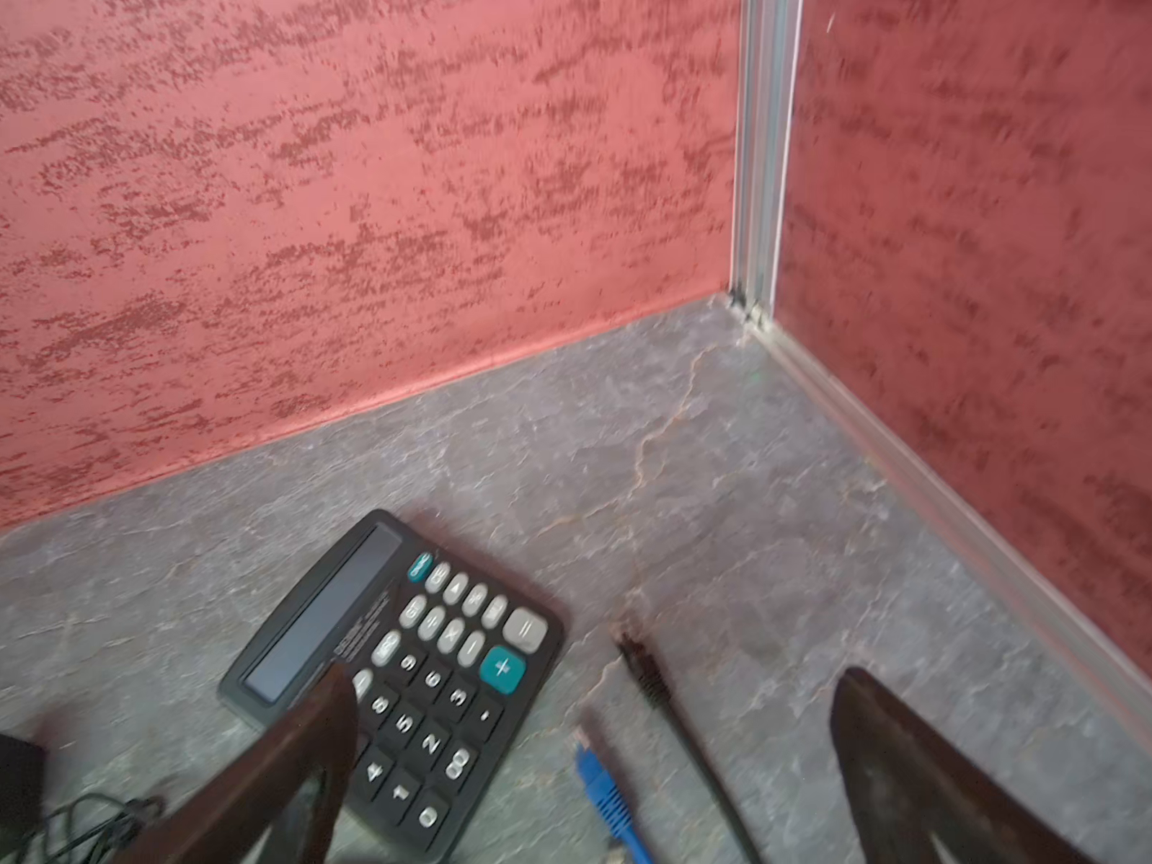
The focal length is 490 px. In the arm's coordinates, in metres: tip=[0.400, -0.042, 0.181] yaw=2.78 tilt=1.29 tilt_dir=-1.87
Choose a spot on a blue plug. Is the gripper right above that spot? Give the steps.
Blue plug: at (600, 788)
Where the gripper would land: (667, 848)
Gap right in the image ≈ -0.026 m
Gap up in the image ≈ 0.019 m
Image right, in the arm's axes = (cos(yaw), sin(yaw)) = (cos(2.78), sin(2.78)) = (-0.935, 0.354)
Image up, in the arm's axes = (-sin(yaw), cos(yaw)) = (-0.354, -0.935)
Move = gap right × image right + gap up × image up = -0.026 × (-0.935, 0.354) + 0.019 × (-0.354, -0.935) = (0.018, -0.027) m
Target = tip + move = (0.400, -0.042) + (0.018, -0.027) = (0.418, -0.069) m
Length of the move = √(0.018² + (-0.027)²) = 0.032 m
Lined up (within 0.02 m)? 0.032 ≥ 0.02, so no
